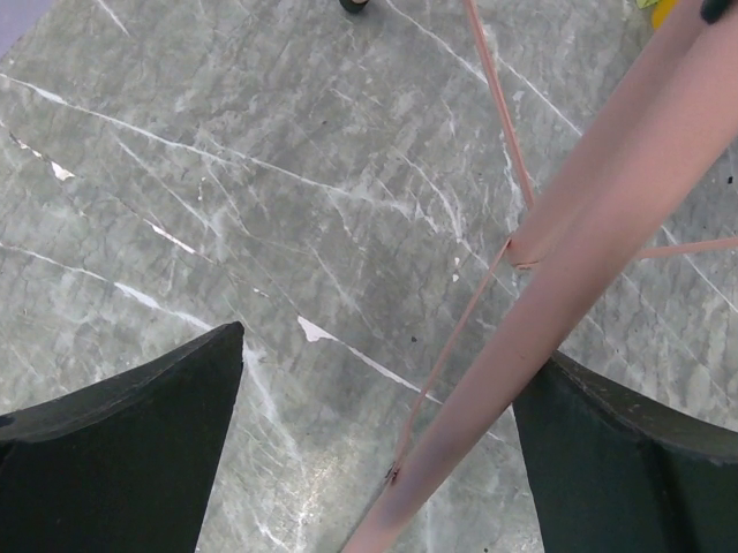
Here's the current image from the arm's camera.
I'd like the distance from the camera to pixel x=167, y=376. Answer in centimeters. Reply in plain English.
About 10.3 cm.

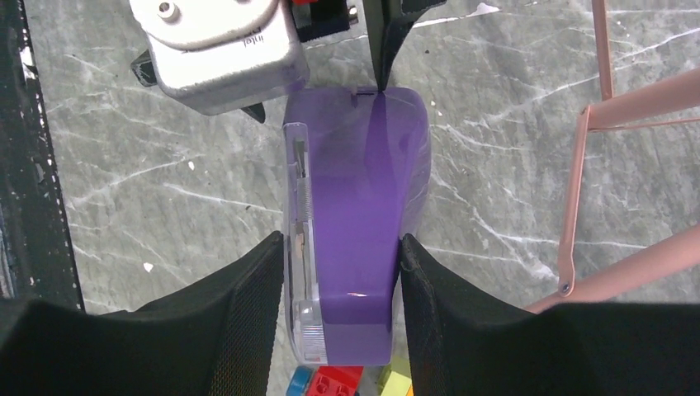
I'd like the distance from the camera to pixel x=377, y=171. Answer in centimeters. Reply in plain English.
About 17.3 cm.

